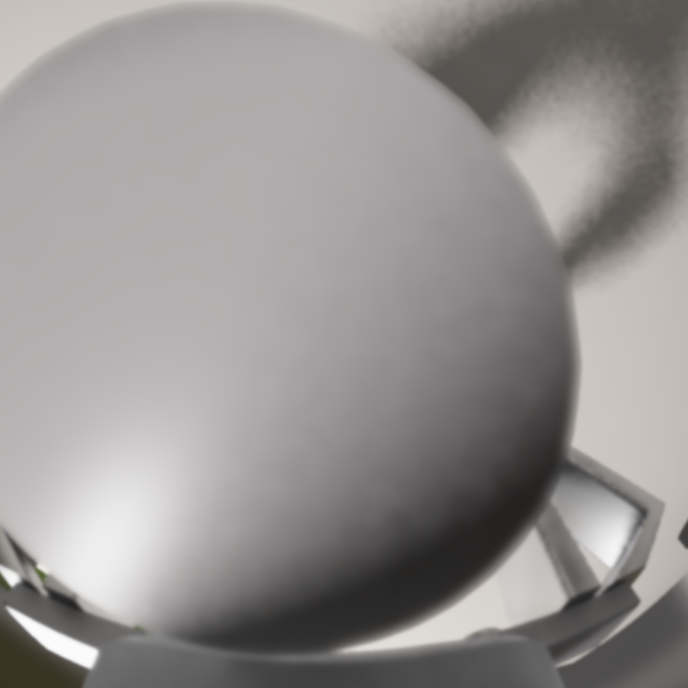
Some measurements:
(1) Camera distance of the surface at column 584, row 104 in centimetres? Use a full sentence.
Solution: As far as I can tell, the surface at column 584, row 104 is 9.7 cm from the camera.
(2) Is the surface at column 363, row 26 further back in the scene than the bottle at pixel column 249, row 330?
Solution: Yes
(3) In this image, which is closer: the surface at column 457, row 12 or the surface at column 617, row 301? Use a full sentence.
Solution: Out of the surface at column 457, row 12 and the surface at column 617, row 301, closest to the camera is the surface at column 457, row 12.
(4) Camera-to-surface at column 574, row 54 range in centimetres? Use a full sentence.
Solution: The camera sees the surface at column 574, row 54 at a depth of 8.8 cm.
